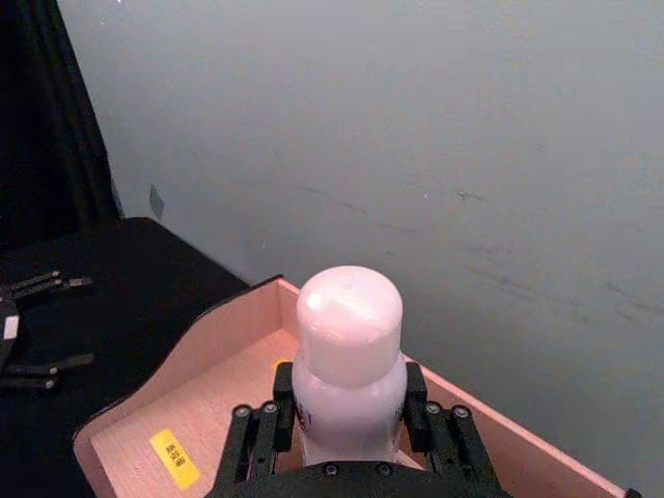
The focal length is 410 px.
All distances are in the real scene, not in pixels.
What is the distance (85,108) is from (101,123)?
0.039 meters

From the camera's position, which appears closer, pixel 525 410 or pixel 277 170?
pixel 525 410

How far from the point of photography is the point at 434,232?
33.9 cm

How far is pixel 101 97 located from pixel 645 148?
2.862 ft

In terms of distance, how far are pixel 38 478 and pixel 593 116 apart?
0.494 meters

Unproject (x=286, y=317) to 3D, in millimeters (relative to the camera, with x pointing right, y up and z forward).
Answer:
(-38, -63, 374)

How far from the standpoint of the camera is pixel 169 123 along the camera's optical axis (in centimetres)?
61.8

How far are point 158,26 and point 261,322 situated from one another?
43.5 cm

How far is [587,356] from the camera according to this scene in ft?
0.925

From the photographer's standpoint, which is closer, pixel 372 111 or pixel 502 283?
pixel 502 283

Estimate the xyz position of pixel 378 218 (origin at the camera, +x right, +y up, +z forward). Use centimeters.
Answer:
(4.6, 2.9, 37.9)

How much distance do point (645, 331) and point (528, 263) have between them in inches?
3.08

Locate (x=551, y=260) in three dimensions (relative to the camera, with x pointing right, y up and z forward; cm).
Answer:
(15.2, -0.8, 27.7)

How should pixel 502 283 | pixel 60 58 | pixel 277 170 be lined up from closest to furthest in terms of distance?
pixel 502 283 → pixel 277 170 → pixel 60 58

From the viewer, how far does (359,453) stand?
142mm

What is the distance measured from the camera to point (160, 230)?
77.0 cm

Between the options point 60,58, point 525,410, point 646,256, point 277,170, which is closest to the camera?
point 646,256

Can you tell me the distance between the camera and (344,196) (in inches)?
15.78

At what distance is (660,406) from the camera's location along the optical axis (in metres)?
0.259

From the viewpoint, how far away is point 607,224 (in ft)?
0.801

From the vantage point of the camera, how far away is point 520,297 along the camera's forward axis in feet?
0.995

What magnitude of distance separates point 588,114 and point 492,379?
0.223 m

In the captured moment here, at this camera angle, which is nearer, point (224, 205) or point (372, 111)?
point (372, 111)
